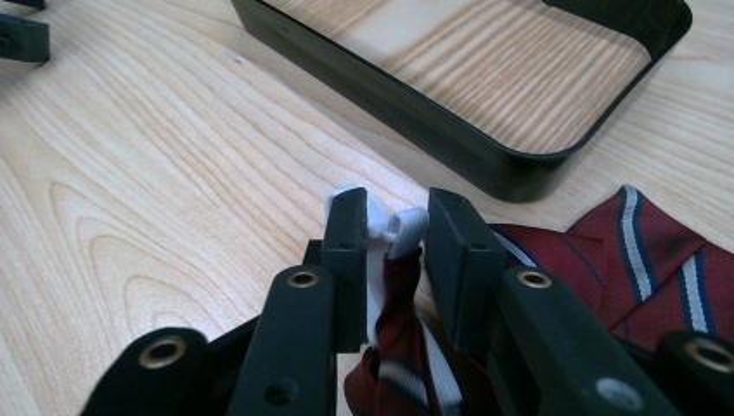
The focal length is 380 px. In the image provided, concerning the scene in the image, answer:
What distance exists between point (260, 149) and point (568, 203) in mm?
128

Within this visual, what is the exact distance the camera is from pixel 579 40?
0.529ft

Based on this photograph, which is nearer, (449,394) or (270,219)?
(449,394)

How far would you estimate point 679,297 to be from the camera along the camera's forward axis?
4.36 inches

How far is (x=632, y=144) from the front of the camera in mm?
145

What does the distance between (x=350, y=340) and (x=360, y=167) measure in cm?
9.1

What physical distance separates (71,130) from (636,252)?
0.844 feet

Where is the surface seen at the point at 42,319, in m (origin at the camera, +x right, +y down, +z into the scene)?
(-0.125, 0.043, 0.144)

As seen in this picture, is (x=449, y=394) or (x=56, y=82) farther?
(x=56, y=82)

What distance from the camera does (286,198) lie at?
15.5 centimetres

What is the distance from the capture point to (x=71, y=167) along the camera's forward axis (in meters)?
0.18

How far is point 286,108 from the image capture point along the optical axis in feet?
0.59

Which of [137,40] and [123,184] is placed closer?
[123,184]

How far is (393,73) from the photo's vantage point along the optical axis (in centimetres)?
16.8

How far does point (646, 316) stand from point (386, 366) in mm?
82

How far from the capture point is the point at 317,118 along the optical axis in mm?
173

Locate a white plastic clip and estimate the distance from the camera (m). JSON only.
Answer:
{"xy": [407, 224], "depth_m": 0.102}

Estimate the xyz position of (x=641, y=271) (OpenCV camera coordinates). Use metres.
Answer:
(0.087, 0.020, 0.118)
